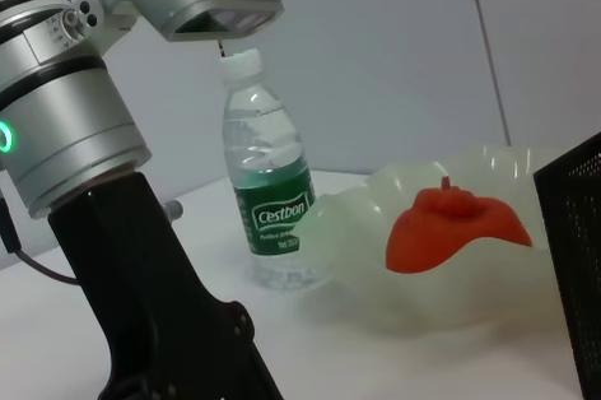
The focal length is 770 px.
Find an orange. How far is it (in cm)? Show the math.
Pixel: (455, 222)
Endpoints: (388, 235), (508, 206)
Span in pixels = sqrt((508 - 388)**2 + (235 - 206)**2) = 123 px
Actual span ~ 7.5 cm
Depth = focal length * actual span / span in pixels = 770 * 7.5 / 123 = 47.0 cm
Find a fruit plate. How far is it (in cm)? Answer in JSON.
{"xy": [359, 231], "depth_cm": 55.8}
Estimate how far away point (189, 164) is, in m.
0.975
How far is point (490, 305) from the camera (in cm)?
43.4
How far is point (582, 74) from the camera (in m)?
0.584
